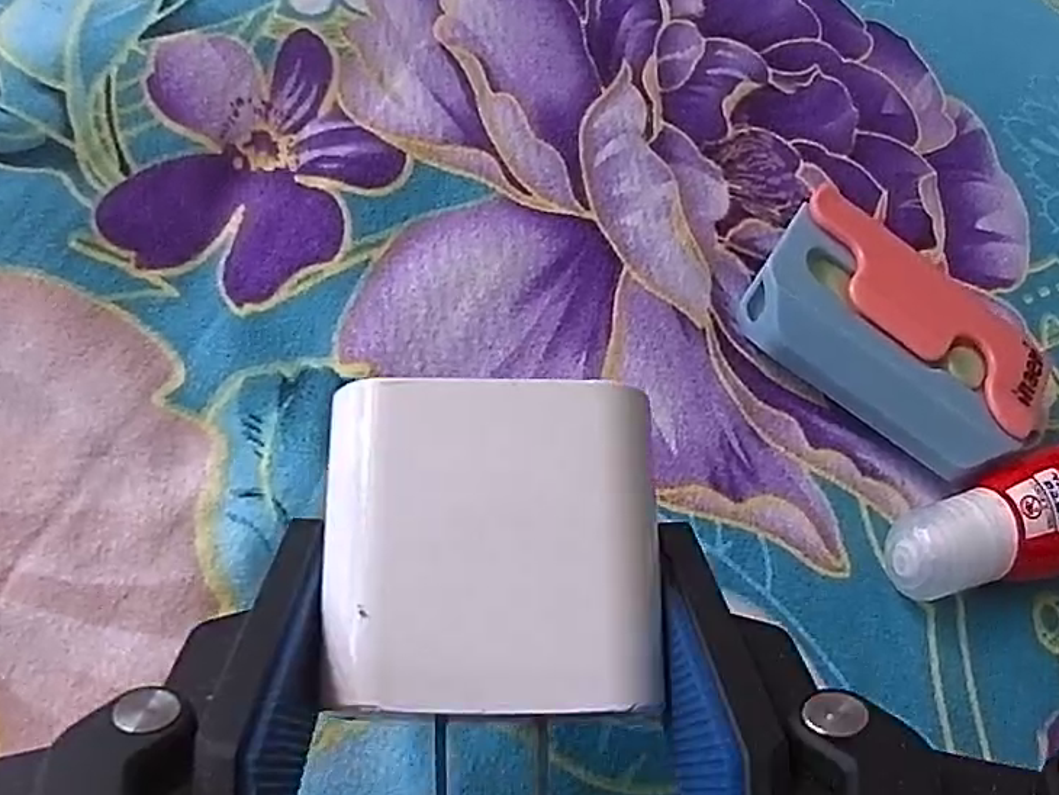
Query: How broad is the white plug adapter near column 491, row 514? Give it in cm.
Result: 4.0cm
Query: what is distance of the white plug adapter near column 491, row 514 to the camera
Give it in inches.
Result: 4.1in
